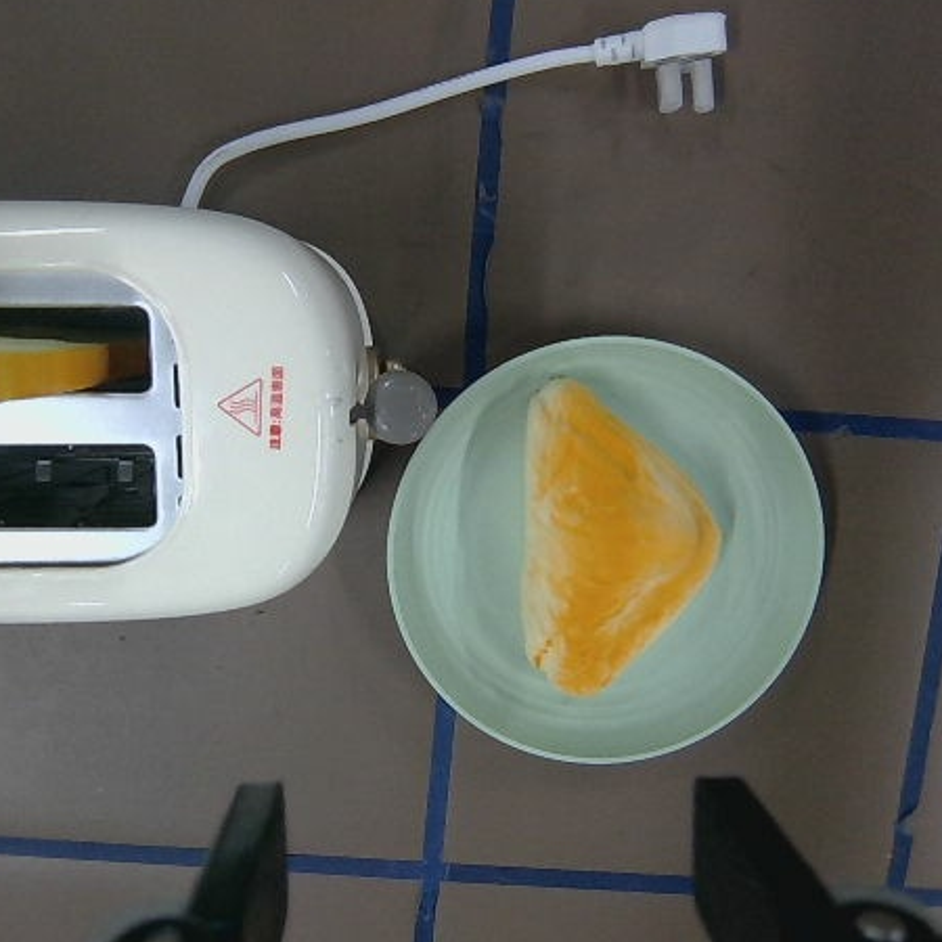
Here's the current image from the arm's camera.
**Question:** Any idea how wide the grey knob is (centimetres)?
**Answer:** Around 2.3 centimeters, I'd say.

